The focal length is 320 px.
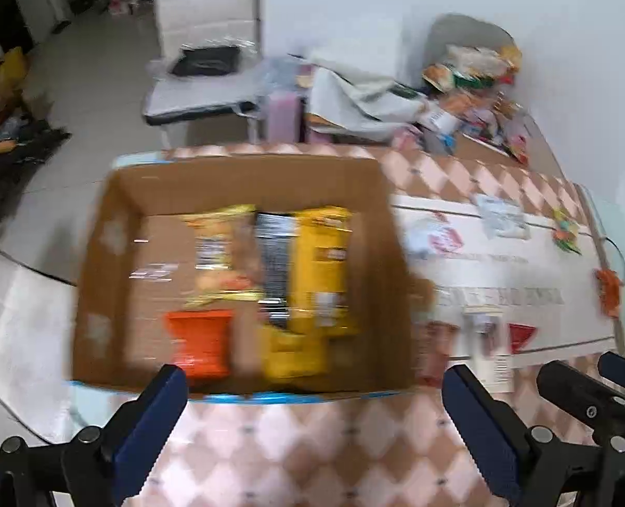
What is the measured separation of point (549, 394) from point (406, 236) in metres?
0.355

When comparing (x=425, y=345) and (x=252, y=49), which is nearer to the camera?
(x=425, y=345)

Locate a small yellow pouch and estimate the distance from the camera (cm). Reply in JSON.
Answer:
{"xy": [293, 356], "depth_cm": 31.2}

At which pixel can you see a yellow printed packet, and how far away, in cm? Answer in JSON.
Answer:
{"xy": [218, 249], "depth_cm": 35.2}

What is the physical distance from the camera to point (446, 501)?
286mm

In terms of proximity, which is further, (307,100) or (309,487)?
(307,100)

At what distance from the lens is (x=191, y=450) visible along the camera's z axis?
29.8cm

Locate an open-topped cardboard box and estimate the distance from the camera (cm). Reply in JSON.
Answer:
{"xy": [103, 254], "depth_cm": 31.5}

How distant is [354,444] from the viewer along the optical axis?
0.318 meters

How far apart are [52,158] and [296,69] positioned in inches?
57.92

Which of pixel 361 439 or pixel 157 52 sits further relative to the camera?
pixel 157 52

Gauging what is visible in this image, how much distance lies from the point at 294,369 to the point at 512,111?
1178mm

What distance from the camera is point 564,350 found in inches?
15.07

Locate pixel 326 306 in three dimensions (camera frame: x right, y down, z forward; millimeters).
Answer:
(15, 57, 338)

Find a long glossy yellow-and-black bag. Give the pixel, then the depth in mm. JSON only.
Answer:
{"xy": [311, 275], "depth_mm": 351}

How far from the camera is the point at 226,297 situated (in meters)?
0.353

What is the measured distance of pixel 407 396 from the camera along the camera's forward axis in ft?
1.134

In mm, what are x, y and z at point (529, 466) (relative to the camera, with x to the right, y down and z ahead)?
(56, 53, 54)

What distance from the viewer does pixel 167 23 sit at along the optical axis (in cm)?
91.5

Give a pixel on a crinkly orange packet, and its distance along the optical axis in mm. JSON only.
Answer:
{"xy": [199, 343], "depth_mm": 310}

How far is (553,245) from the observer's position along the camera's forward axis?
46.4cm

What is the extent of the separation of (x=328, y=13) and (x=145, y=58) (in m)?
1.589
